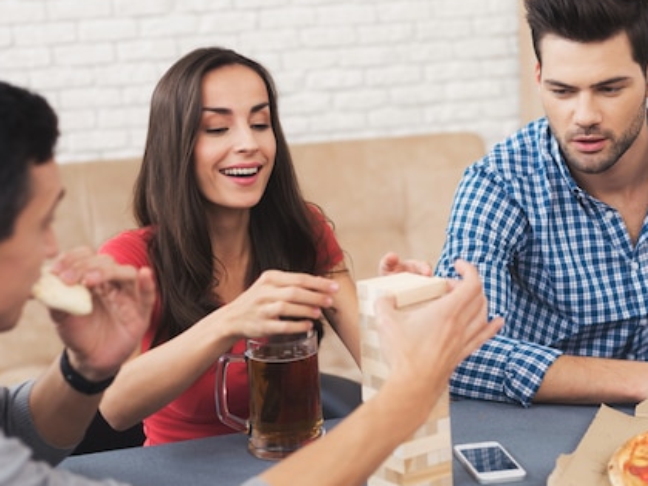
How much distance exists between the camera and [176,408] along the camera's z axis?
211cm

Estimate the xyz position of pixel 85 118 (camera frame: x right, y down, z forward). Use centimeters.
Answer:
(-82, -43, 391)

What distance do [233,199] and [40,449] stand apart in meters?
0.72

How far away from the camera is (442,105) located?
4234 mm

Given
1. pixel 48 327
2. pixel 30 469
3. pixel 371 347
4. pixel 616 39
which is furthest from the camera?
pixel 48 327

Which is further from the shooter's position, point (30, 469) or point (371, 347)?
point (371, 347)

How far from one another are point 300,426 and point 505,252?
74cm

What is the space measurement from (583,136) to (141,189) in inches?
35.0

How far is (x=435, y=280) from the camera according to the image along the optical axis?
1.52 m

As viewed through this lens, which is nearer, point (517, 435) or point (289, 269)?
point (517, 435)

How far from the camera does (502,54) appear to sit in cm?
427

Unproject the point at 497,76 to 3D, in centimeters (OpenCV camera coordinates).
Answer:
(65, -63, 428)

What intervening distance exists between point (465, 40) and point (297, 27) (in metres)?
0.65

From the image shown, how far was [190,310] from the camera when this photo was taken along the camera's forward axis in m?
2.09

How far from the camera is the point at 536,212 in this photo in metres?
2.29

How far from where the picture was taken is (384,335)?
4.56ft

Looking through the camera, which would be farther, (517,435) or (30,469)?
(517,435)

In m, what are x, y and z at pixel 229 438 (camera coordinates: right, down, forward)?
(-0.15, 0.31, 1.77)

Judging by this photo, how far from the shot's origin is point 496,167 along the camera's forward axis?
2312mm

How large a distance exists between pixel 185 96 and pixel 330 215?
1614 mm

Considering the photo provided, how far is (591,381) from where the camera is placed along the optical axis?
1.83 metres

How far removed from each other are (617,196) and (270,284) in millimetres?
1022

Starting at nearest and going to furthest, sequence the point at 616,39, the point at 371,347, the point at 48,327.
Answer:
the point at 371,347
the point at 616,39
the point at 48,327
